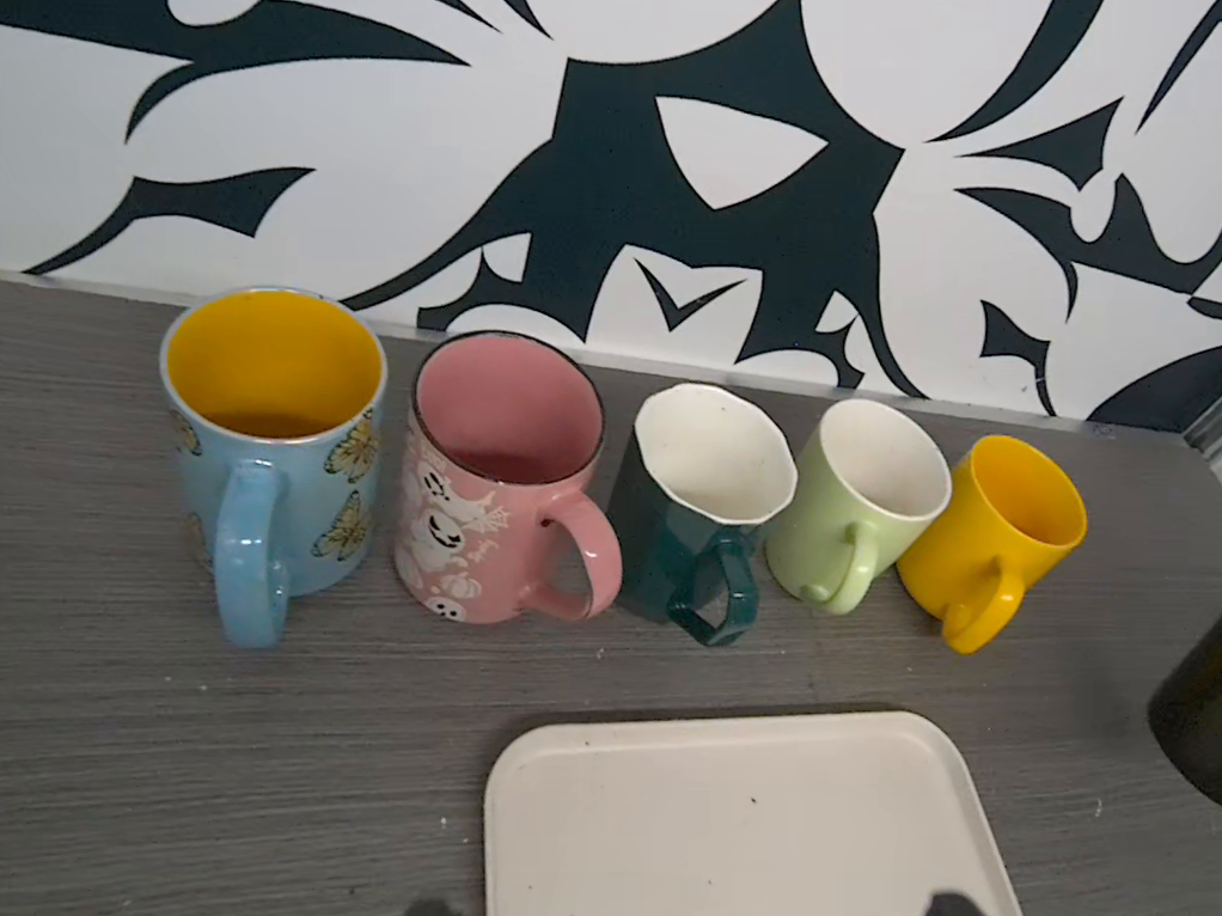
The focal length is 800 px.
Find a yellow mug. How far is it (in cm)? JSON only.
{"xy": [1007, 531], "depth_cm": 46.0}
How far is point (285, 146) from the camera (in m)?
0.461
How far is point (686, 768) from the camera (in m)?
0.411
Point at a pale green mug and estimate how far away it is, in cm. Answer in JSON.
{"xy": [832, 536], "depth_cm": 44.5}
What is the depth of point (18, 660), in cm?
34.0
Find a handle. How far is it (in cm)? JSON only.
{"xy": [250, 571], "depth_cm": 30.3}
